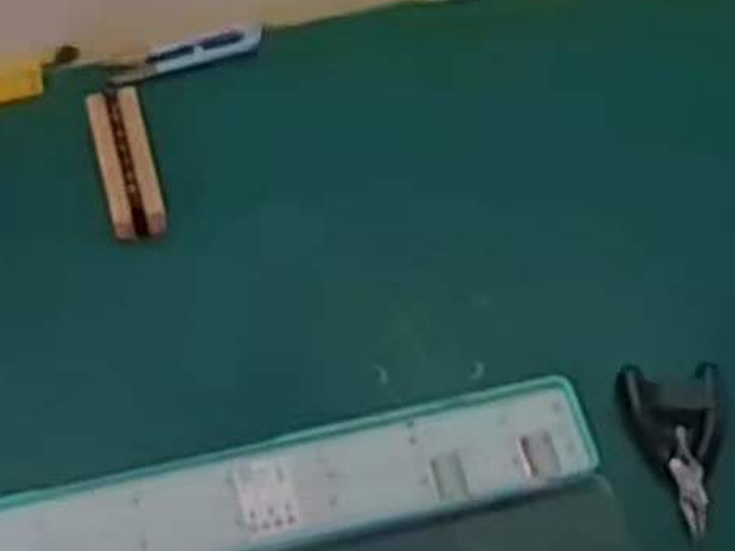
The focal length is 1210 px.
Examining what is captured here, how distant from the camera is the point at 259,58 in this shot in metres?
0.78

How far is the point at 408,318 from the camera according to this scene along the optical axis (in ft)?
2.68

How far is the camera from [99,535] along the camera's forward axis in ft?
2.00

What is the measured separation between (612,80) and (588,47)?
1.02 inches

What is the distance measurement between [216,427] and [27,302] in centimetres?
15.5

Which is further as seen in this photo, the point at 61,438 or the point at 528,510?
the point at 61,438

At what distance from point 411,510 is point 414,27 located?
0.33 meters

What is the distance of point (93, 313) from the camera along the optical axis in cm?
76.3

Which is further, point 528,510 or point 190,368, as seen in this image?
point 190,368

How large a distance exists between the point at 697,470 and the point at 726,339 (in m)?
0.14

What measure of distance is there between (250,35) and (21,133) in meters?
0.16

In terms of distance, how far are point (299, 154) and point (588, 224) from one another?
19.1cm

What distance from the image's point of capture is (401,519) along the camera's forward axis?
62.4 cm

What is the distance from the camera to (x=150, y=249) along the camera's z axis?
0.78 metres

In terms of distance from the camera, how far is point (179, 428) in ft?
2.62

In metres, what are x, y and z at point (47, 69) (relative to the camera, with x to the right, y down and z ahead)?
(-0.201, -0.130, 0.751)

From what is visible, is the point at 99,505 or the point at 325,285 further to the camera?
the point at 325,285

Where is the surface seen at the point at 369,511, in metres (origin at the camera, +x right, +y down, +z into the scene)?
(0.001, 0.122, 0.622)

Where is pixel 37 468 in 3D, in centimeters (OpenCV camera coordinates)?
(-21.0, 12.3, 75.3)

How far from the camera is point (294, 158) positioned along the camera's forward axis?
0.80 metres

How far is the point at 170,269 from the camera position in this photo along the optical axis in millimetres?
784
